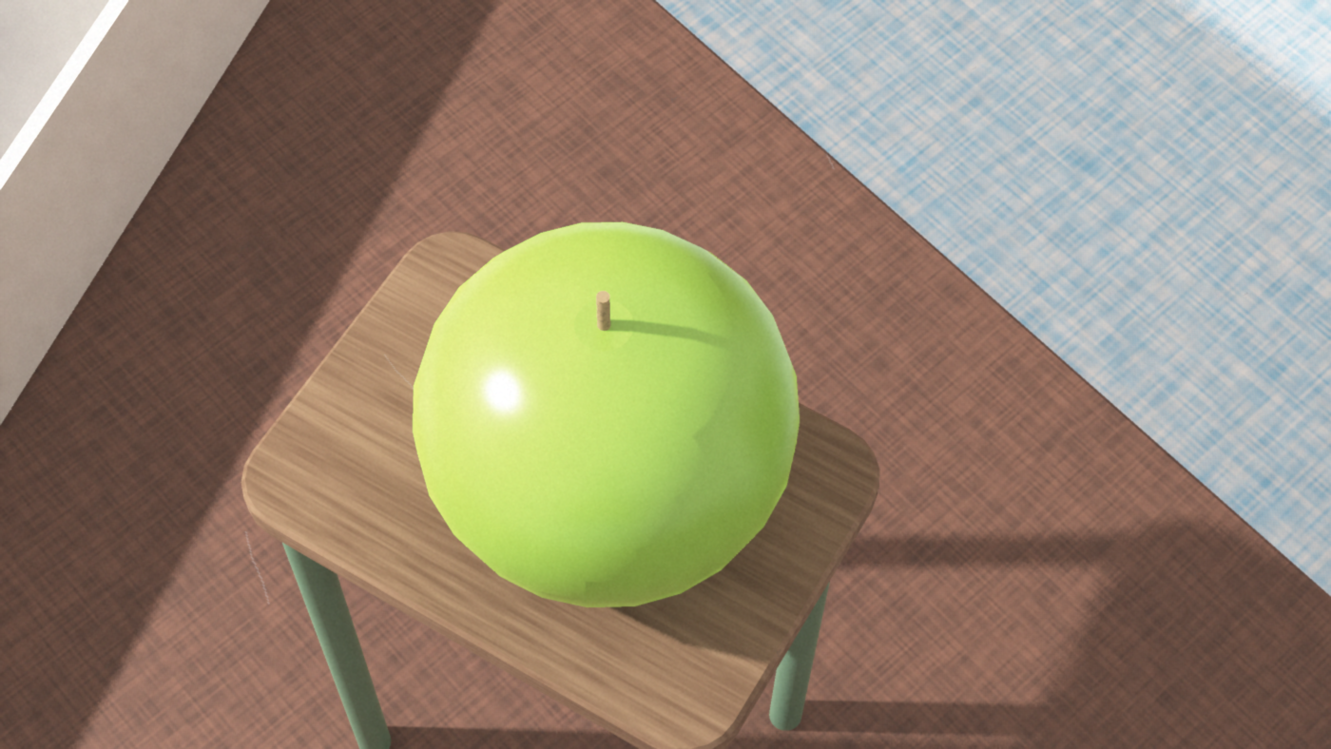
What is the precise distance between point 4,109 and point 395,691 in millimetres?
247

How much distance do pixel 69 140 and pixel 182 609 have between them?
14.4 cm

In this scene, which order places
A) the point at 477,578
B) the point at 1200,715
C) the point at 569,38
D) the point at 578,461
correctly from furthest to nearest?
the point at 569,38 > the point at 1200,715 > the point at 477,578 > the point at 578,461

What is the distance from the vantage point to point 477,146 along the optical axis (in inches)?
26.80

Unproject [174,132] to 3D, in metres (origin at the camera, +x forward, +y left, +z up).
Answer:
(0.672, 0.162, 0.080)

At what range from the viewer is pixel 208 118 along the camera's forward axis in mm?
685

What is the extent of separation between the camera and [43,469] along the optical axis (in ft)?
2.04

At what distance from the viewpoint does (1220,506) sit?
620mm

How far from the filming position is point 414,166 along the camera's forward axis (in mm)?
677

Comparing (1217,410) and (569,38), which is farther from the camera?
(1217,410)

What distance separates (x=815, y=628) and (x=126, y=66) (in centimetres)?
28.0

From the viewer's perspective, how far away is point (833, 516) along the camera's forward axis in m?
0.43

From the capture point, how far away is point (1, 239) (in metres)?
0.59

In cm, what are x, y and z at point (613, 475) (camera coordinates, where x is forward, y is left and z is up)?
(37.0, 0.9, -1.8)

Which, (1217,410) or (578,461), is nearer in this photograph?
(578,461)

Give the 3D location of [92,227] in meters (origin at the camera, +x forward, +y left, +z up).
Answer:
(0.640, 0.180, 0.046)

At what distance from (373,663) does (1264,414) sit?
110.9 cm

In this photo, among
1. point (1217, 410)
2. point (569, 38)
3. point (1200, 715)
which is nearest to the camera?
point (1200, 715)

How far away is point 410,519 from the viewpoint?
432mm

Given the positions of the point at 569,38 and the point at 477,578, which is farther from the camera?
the point at 569,38

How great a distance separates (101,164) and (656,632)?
29.7 cm

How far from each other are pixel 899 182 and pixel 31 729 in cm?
116.7

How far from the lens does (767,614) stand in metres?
0.42
